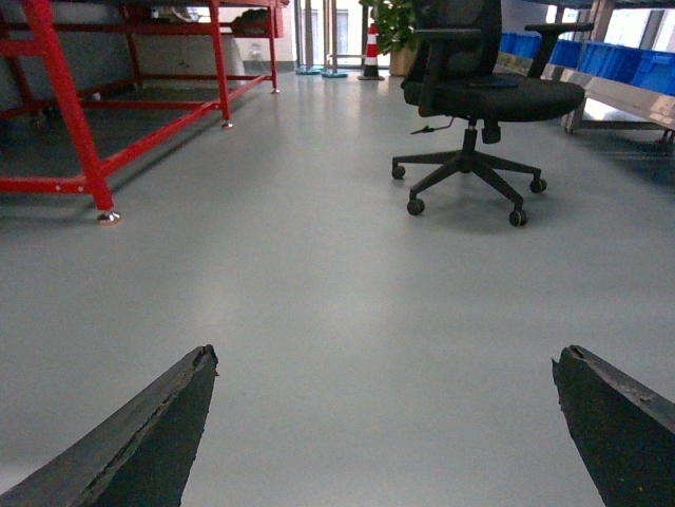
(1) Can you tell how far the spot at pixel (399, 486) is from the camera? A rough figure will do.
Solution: 68 cm.
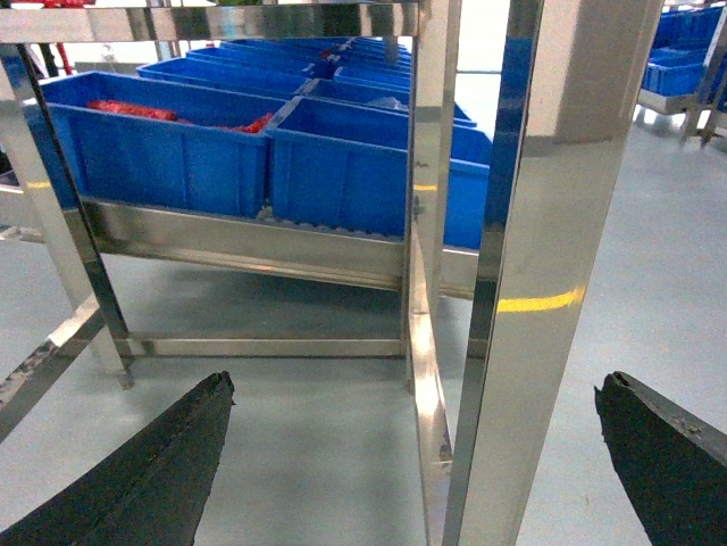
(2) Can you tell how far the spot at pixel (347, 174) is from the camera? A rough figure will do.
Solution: 84 cm.
